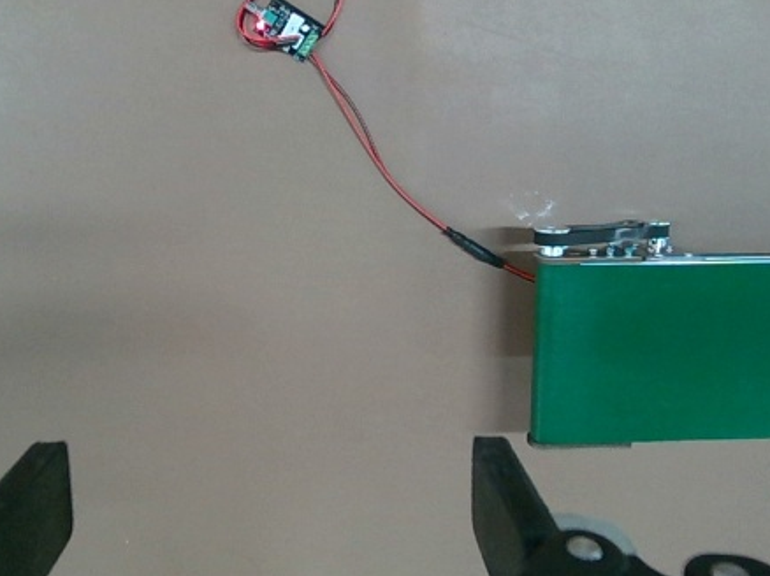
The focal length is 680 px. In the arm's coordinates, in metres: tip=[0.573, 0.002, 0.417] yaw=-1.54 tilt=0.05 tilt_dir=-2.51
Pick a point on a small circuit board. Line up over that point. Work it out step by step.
Small circuit board: at (283, 21)
Going straight down, the gripper lands at: (292, 205)
Gap right in the picture ≈ -0.003 m
Gap up in the picture ≈ 0.153 m
Picture right, in the arm's axes = (cos(yaw), sin(yaw)) = (cos(-1.54), sin(-1.54)) = (0.031, -1.000)
Picture up, in the arm's axes = (-sin(yaw), cos(yaw)) = (1.000, 0.031)
Move = gap right × picture right + gap up × picture up = -0.003 × (0.031, -1.000) + 0.153 × (1.000, 0.031) = (0.153, 0.008) m
Goal = tip + move = (0.573, 0.002) + (0.153, 0.008) = (0.726, 0.010) m
Length of the move = √(0.153² + 0.008²) = 0.153 m
Lined up already (within 0.02 m)? 0.153 ≥ 0.02, so no
